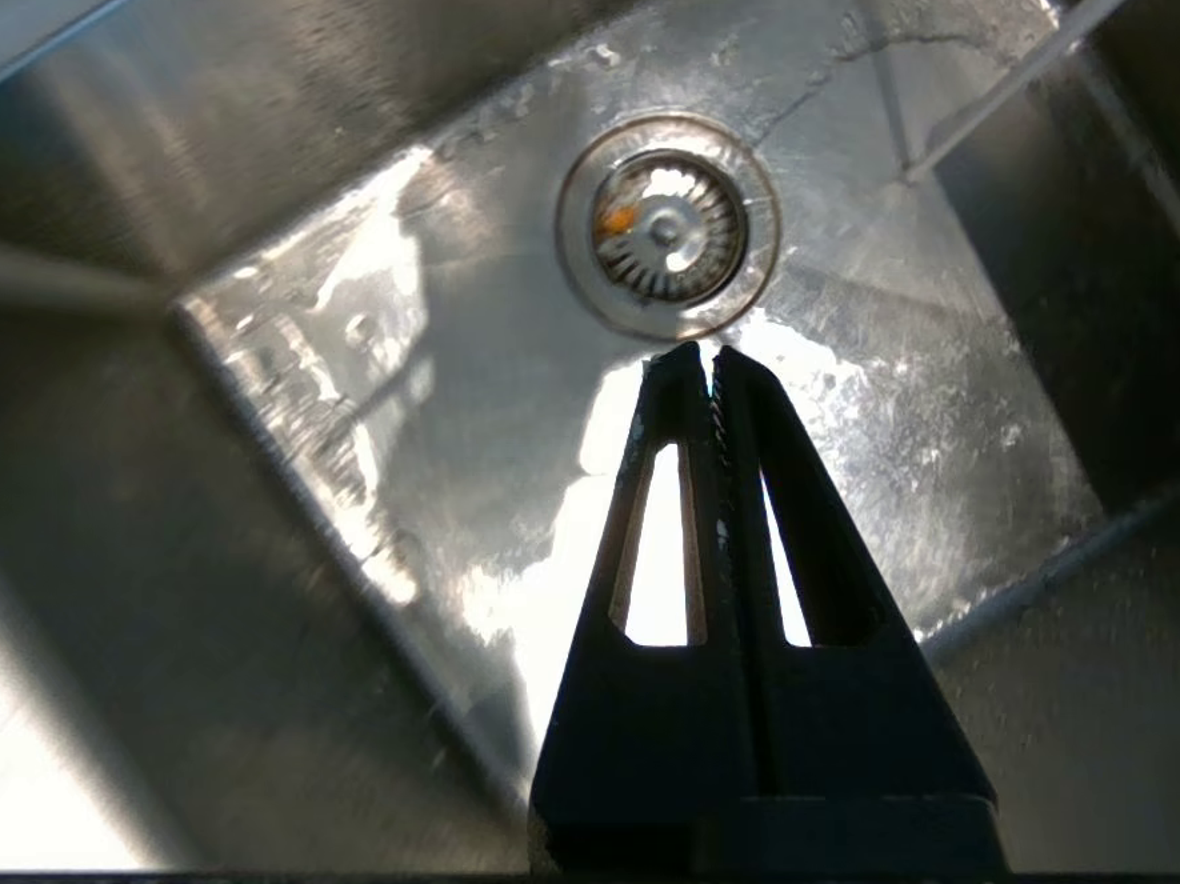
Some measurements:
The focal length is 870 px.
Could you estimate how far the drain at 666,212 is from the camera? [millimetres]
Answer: 450 millimetres
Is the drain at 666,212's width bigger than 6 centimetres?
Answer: yep
